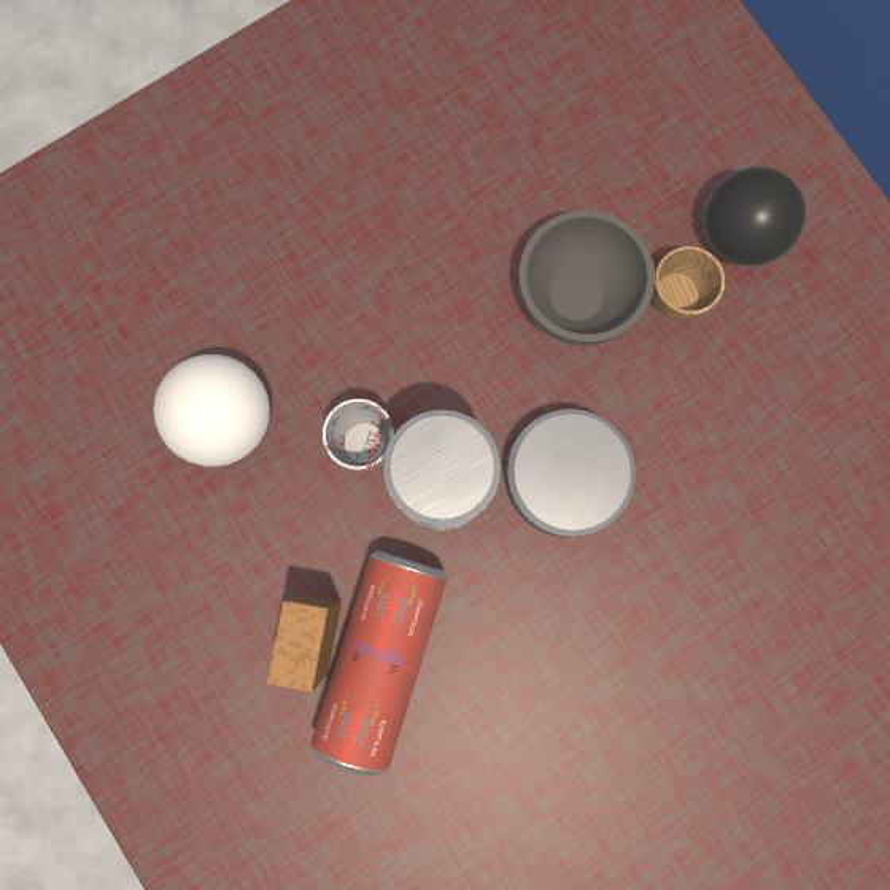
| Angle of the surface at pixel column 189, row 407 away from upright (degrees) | 80 |
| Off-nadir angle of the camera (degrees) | 7 |
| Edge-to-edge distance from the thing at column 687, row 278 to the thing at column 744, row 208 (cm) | 0.8 |
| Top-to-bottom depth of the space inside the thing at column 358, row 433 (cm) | 4.9 |
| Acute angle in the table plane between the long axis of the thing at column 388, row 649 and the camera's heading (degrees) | 13 |
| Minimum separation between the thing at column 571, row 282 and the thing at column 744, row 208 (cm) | 4.9 |
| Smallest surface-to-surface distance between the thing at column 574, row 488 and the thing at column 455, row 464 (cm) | 1.1 |
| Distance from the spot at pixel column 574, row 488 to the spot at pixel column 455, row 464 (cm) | 11.9 |
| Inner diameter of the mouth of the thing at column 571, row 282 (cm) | 8.0 |
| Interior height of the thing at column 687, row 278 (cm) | 3.4 |
